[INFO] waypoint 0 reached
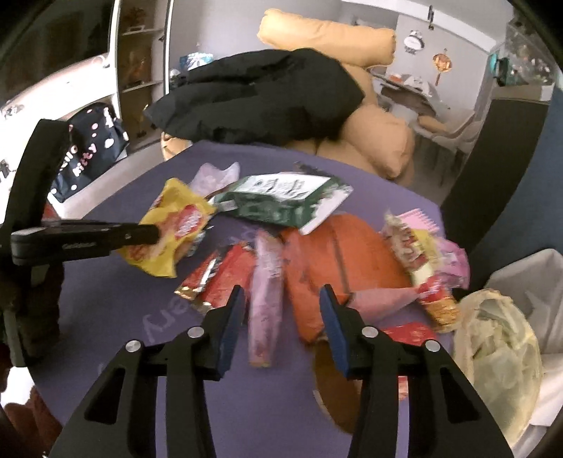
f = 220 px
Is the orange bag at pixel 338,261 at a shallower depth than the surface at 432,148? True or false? True.
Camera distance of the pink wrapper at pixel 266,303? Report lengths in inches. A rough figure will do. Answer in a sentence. The image puts the pink wrapper at pixel 266,303 at a depth of 7 inches.
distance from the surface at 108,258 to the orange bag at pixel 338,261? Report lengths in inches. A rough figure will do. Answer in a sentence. The surface at 108,258 and the orange bag at pixel 338,261 sit about 10 inches from each other.
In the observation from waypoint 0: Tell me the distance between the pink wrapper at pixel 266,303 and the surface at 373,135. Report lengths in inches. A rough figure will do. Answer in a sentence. The pink wrapper at pixel 266,303 and the surface at 373,135 sit about 19 inches from each other.
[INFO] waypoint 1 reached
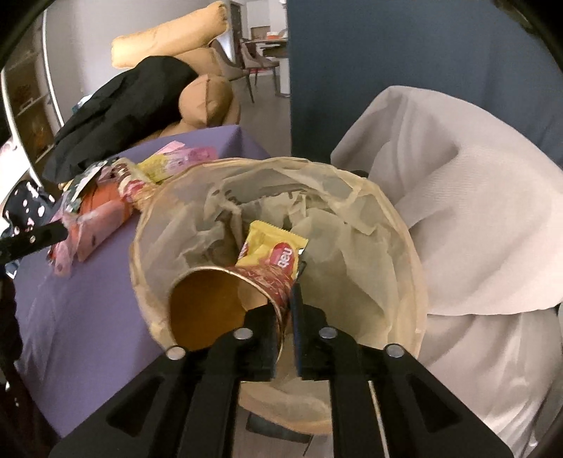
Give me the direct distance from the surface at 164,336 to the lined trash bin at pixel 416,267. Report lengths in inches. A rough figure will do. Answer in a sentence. The distance separating the surface at 164,336 and the lined trash bin at pixel 416,267 is roughly 7 inches.
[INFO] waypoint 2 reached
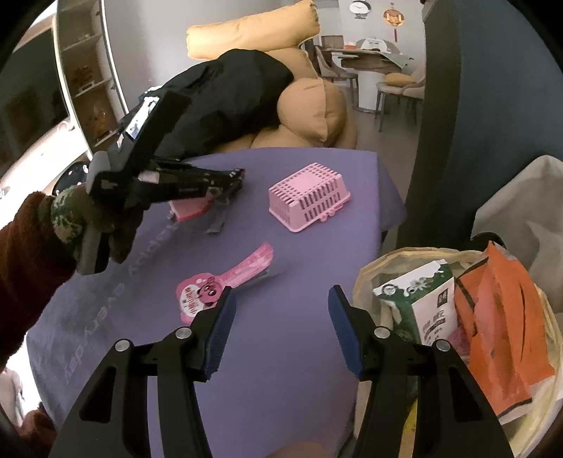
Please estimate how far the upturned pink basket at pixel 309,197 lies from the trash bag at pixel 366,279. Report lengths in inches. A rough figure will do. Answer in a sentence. A string stretched from the upturned pink basket at pixel 309,197 to the trash bag at pixel 366,279 would measure 4 inches.
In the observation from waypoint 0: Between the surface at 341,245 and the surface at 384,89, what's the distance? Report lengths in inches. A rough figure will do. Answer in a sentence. The distance separating the surface at 341,245 and the surface at 384,89 is roughly 109 inches.
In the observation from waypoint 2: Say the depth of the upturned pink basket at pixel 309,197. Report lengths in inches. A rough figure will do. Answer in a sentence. Along the camera's viewing axis, the upturned pink basket at pixel 309,197 is 8 inches out.
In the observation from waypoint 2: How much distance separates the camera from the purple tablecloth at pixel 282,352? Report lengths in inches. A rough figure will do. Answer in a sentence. The purple tablecloth at pixel 282,352 appears at a camera distance of 6 inches.
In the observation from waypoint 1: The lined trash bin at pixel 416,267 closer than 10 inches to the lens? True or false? True.
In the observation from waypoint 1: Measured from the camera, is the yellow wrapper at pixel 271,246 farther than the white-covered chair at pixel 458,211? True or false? True.
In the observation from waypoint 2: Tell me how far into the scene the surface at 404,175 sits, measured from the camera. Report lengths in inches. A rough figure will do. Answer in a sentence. Measured from the camera, the surface at 404,175 is 50 inches away.
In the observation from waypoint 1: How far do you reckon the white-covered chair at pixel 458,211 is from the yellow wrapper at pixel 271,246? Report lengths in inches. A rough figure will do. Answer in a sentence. A straight line from the white-covered chair at pixel 458,211 to the yellow wrapper at pixel 271,246 would be 7 inches long.
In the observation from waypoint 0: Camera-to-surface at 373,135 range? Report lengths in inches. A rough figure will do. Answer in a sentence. The surface at 373,135 appears at a camera distance of 18 inches.
